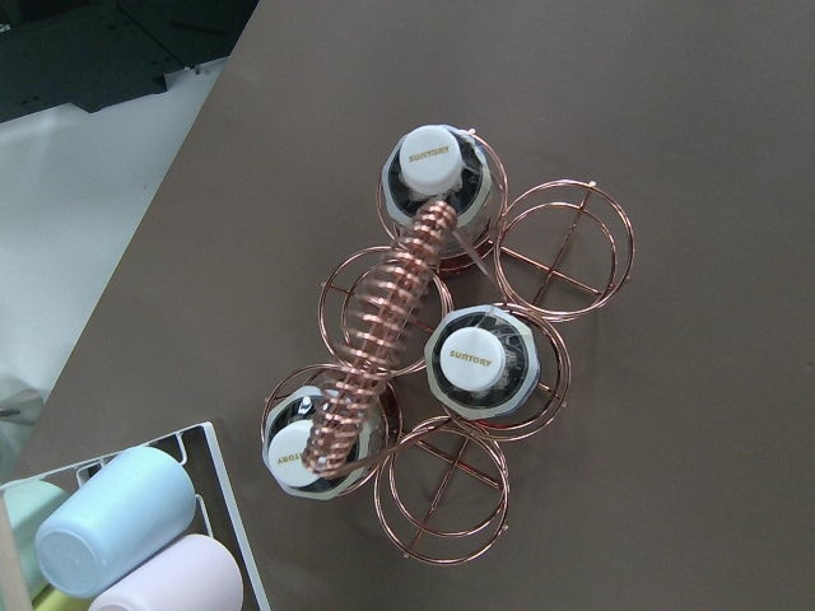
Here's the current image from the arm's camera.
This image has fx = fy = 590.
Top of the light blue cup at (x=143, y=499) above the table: 0.163m.
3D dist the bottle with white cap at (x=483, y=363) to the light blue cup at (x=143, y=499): 0.270m.
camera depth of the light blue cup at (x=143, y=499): 0.402m.
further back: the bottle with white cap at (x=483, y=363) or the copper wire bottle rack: The copper wire bottle rack.
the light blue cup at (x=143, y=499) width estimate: 0.063m.
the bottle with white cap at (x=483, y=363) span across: 0.058m.
